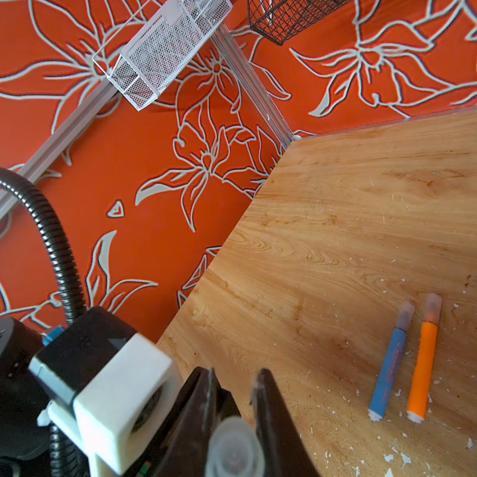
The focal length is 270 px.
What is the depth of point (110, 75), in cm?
54.8
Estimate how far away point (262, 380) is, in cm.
8.6
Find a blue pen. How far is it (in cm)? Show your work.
Pixel: (384, 384)
Opposite edges: (373, 420), (409, 303)
Apparent size = sqrt((409 - 373)^2 + (420 - 303)^2) = 122 px
True size: about 13.6 cm
Depth = focal length * true size / apparent size = 270 * 13.6 / 122 = 30.1 cm
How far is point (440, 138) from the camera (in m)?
0.46
